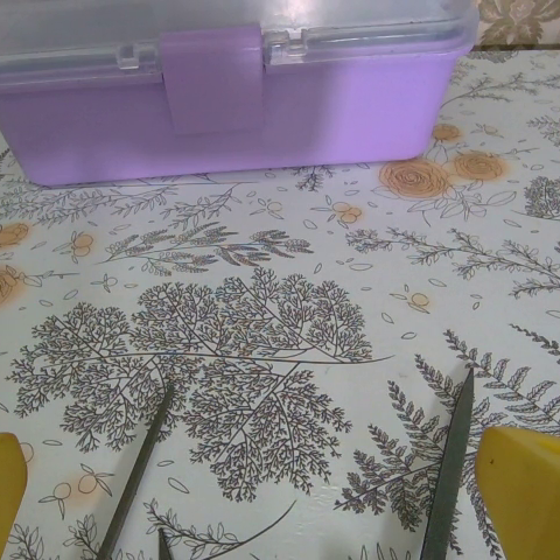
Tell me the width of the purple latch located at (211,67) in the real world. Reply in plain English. The physical width of the purple latch located at (211,67) comes out to 4.8 cm.
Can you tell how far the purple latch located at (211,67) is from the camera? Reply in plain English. The distance from the camera to the purple latch located at (211,67) is 21.5 cm.
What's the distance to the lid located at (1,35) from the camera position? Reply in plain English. The lid located at (1,35) sits 23.1 cm from the camera.
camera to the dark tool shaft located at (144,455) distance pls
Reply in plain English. The dark tool shaft located at (144,455) lies at roughly 16.8 cm from the camera.
